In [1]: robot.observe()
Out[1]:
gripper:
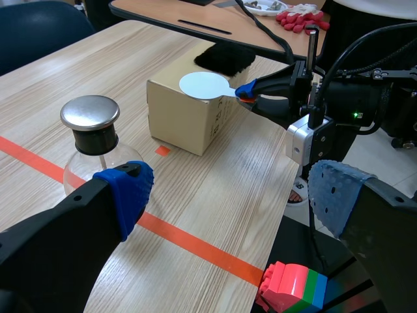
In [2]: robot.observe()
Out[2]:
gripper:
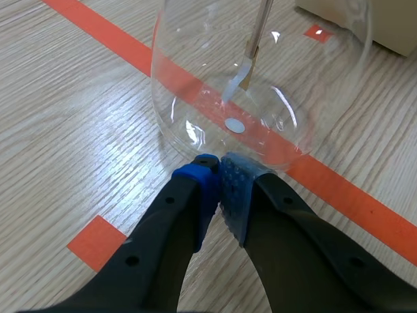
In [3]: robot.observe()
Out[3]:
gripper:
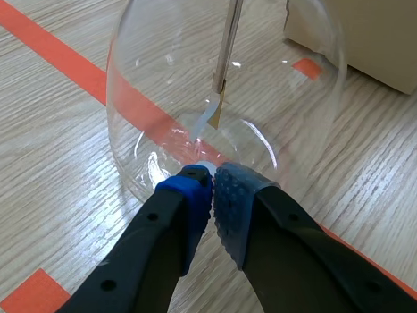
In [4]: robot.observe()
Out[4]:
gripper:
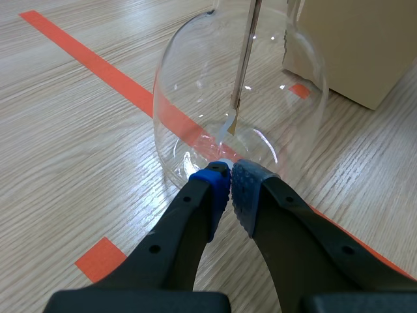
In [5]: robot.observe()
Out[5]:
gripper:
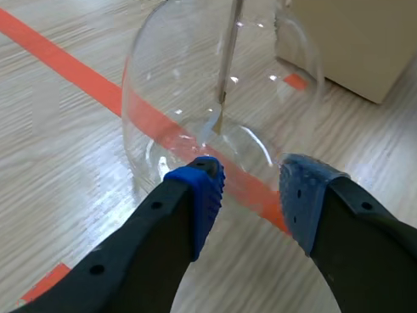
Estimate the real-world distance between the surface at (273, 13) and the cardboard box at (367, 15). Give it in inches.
5.6
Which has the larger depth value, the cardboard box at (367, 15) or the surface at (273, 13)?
cardboard box at (367, 15)
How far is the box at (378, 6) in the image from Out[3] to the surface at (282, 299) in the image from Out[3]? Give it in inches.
7.8
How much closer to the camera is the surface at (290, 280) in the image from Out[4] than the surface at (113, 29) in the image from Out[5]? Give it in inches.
8.1
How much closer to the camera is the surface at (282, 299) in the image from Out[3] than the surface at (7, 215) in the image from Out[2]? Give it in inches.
2.2
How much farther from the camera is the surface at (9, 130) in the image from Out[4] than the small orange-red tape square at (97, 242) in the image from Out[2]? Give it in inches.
2.0
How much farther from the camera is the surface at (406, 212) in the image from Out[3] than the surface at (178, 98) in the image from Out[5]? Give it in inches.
1.8
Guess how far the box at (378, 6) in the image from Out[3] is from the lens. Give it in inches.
8.6
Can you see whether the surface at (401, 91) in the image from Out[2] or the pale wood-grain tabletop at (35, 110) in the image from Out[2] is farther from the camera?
surface at (401, 91) in the image from Out[2]
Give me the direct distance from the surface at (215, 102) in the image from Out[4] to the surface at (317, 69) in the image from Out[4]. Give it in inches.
4.1
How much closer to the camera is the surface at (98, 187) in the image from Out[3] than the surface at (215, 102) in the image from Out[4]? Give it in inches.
1.9
